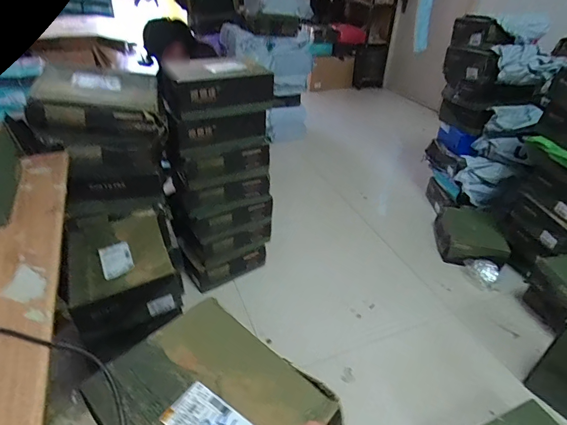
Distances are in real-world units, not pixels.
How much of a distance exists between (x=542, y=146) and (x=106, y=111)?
1637mm

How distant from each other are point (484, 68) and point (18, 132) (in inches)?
75.02

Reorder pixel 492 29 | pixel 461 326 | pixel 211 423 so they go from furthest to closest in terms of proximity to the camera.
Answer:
pixel 492 29
pixel 461 326
pixel 211 423

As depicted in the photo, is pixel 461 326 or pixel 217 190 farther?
pixel 461 326

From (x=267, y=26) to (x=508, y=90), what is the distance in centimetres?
149.6

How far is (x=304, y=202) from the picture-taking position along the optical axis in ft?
6.810

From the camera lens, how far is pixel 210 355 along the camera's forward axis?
628 mm

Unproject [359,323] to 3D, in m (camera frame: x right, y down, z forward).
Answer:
(0.309, 0.449, 1.514)

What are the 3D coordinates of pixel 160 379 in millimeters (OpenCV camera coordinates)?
(-196, 266, 593)

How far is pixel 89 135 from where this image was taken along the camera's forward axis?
105.6cm

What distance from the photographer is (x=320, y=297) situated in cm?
175.9

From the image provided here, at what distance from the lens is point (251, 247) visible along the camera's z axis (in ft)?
5.336

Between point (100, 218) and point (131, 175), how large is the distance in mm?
181

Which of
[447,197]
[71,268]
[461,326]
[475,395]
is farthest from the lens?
[447,197]

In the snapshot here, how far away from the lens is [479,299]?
5.268 ft

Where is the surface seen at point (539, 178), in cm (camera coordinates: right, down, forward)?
(108.1, -14.5, 157.3)

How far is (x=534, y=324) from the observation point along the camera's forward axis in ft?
4.934

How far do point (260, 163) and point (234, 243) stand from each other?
37.5 centimetres

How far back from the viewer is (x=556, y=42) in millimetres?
2125

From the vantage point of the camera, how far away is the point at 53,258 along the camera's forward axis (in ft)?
2.242

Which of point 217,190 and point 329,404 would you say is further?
point 217,190

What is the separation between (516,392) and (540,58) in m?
1.547

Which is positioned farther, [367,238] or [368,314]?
[367,238]
